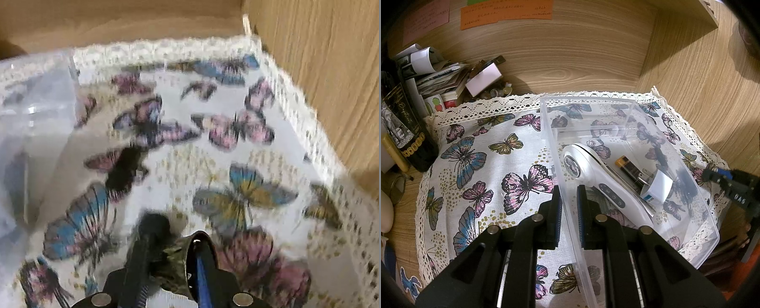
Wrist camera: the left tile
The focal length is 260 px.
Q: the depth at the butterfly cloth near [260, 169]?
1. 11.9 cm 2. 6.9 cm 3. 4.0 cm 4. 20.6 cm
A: 4
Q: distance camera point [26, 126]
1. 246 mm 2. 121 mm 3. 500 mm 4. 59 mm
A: 1
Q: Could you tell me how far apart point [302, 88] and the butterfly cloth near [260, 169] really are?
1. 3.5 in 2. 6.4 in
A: 1
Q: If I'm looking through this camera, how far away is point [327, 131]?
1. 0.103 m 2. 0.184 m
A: 2
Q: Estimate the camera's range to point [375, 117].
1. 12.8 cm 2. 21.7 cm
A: 1
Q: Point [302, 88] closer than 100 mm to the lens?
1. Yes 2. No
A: 2
